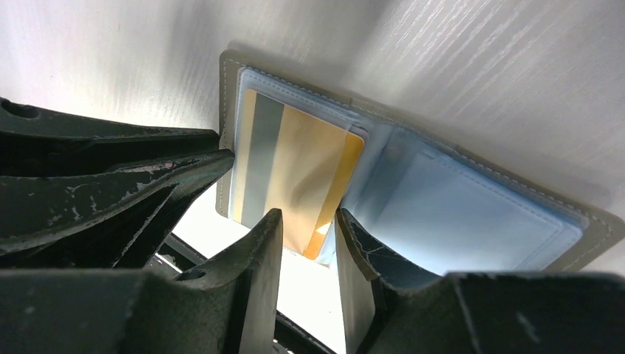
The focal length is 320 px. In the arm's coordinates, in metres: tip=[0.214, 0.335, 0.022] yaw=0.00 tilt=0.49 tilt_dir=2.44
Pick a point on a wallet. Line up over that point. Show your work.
Wallet: pixel (331, 150)
Spot straight below the gripper: (310, 209)
Gap right in the picture ≈ 0.009 m
Gap up in the picture ≈ 0.033 m
Picture right, in the arm's axes = (cos(yaw), sin(yaw)) = (cos(0.00), sin(0.00)) = (1.000, 0.000)
Picture up, in the arm's axes = (-sin(yaw), cos(yaw)) = (0.000, 1.000)
Move = gap right · picture right + gap up · picture up = 0.009 · (1.000, 0.000) + 0.033 · (0.000, 1.000) = (0.009, 0.033) m
Target = tip + move = (0.214, 0.335) + (0.009, 0.033) = (0.223, 0.368) m
Length of the move = √(0.009² + 0.033²) = 0.034 m
Already lined up (within 0.02 m)? 0.034 ≥ 0.02, so no
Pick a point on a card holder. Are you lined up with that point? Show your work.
Card holder: pixel (465, 217)
Spot straight below the gripper: (310, 209)
Gap right in the picture ≈ 0.065 m
Gap up in the picture ≈ 0.015 m (measured in the arm's xy plane; from this camera angle, the point appears below the landing spot)
Picture right, in the arm's axes = (cos(yaw), sin(yaw)) = (cos(0.00), sin(0.00)) = (1.000, 0.000)
Picture up, in the arm's axes = (-sin(yaw), cos(yaw)) = (0.000, 1.000)
Move = gap right · picture right + gap up · picture up = 0.065 · (1.000, 0.000) + 0.015 · (0.000, 1.000) = (0.065, 0.015) m
Target = tip + move = (0.214, 0.335) + (0.065, 0.015) = (0.279, 0.350) m
Length of the move = √(0.065² + 0.015²) = 0.067 m
Lined up (within 0.02 m)? 0.067 ≥ 0.02, so no
